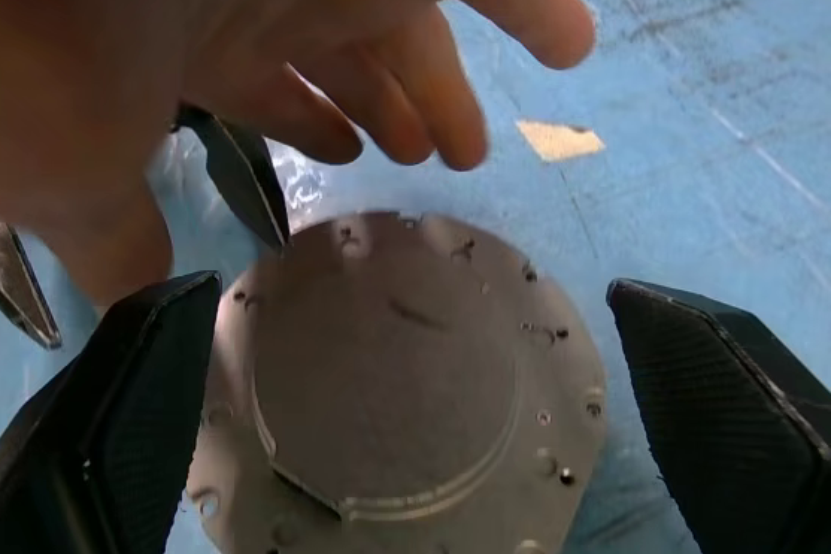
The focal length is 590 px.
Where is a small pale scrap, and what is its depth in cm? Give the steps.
Pixel: (554, 141)
Opposite edges: (527, 139), (602, 147)
Size in pixels = √((602 - 527)² + (147 - 139)²) = 75 px
Actual size ≈ 2.8 cm
Depth = focal length · actual size / size in pixels = 590 · 2.8 / 75 = 22.0 cm
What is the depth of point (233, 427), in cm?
13.6
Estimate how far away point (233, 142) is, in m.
0.184
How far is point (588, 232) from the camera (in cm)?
19.4
